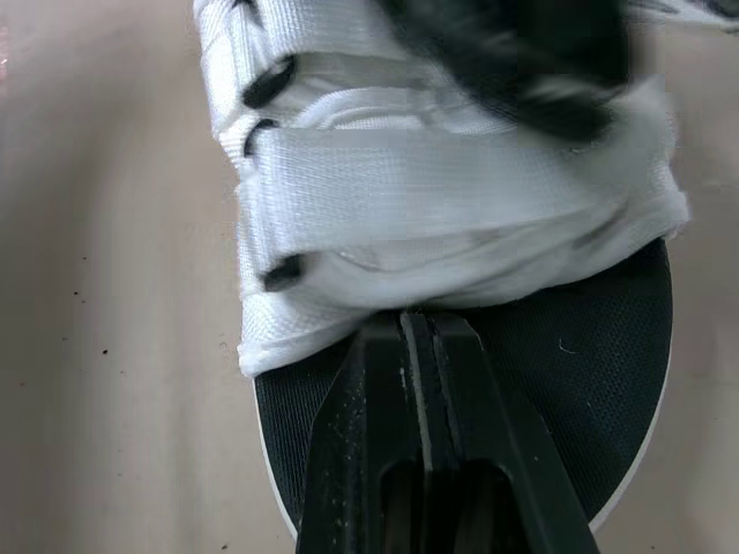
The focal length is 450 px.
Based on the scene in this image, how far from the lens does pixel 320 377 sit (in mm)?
93

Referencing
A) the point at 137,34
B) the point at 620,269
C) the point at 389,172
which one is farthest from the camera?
the point at 137,34

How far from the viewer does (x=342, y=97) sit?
0.09 m

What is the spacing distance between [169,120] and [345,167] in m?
0.12

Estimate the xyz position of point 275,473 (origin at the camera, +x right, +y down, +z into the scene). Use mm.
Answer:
(-21, 40, 94)

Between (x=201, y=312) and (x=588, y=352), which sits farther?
(x=201, y=312)

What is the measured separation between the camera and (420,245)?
8.0 cm

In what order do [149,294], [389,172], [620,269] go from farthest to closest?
[149,294] > [620,269] > [389,172]

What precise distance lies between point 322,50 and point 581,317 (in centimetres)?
7.5

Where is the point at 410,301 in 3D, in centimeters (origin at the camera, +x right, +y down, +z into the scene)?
(0.7, 0.4, 8.7)

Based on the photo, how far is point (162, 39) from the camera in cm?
18.3

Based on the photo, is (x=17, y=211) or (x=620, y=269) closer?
(x=620, y=269)

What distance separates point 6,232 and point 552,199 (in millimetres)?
175

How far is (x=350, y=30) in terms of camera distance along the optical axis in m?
0.08

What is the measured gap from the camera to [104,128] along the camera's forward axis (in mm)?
166

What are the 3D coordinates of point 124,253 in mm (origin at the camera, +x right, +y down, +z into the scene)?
(-77, -9, 139)

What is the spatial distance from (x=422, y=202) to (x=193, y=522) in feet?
0.28

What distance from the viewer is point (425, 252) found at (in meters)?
0.08

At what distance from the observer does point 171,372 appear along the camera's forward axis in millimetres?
116

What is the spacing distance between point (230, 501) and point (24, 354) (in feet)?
0.27

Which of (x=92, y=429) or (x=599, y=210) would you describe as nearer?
(x=599, y=210)

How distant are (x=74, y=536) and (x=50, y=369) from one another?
1.81 inches

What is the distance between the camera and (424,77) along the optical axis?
8.5 centimetres
